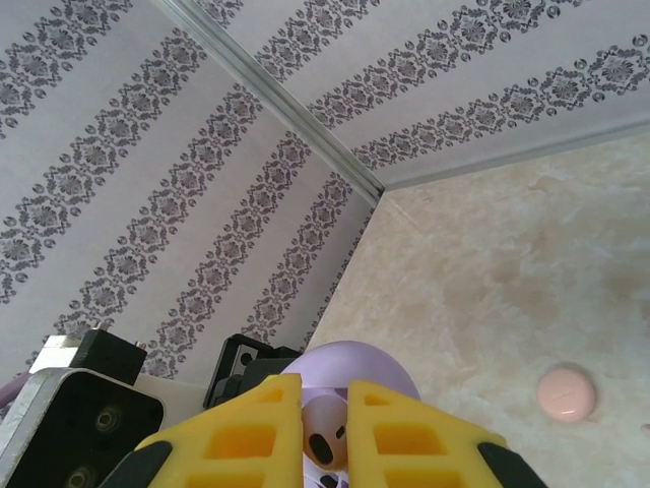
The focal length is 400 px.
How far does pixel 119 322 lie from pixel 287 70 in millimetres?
534

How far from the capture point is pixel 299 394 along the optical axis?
81mm

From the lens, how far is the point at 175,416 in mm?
162

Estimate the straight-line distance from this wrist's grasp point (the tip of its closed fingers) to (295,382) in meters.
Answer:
0.011

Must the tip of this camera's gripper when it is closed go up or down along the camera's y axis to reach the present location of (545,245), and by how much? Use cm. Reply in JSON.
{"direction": "up", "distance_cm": 3.9}

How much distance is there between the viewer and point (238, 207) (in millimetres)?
763

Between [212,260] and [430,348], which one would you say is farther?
[212,260]

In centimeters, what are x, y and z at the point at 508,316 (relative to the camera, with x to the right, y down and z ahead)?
(22.0, 8.2, 47.8)

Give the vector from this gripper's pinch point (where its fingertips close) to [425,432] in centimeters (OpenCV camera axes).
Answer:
(1.7, -0.3, -2.3)

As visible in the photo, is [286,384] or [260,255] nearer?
[286,384]

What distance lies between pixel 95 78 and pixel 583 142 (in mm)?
742

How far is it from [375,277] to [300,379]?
2.101 feet

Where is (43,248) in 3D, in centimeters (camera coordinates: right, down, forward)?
(-42.0, 0.0, 58.8)

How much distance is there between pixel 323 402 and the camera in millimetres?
93

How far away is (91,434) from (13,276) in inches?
22.85

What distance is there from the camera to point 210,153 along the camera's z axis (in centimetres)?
73.7

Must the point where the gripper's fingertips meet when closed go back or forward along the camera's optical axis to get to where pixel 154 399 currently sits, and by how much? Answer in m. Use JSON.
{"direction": "forward", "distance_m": 0.051}

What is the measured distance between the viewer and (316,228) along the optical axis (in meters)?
0.860

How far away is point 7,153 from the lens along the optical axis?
0.568 m

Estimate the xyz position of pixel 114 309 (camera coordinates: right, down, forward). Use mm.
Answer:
(-339, 98, 638)

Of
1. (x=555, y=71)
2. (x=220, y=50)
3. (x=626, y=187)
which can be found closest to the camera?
(x=626, y=187)

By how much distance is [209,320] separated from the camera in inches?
28.54

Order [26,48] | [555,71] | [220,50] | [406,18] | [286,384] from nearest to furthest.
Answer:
[286,384]
[555,71]
[406,18]
[26,48]
[220,50]

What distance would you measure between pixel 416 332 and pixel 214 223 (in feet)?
1.342

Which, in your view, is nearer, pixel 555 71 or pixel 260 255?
pixel 555 71

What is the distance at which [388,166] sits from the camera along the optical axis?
856mm

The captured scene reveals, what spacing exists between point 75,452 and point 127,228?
59.7cm
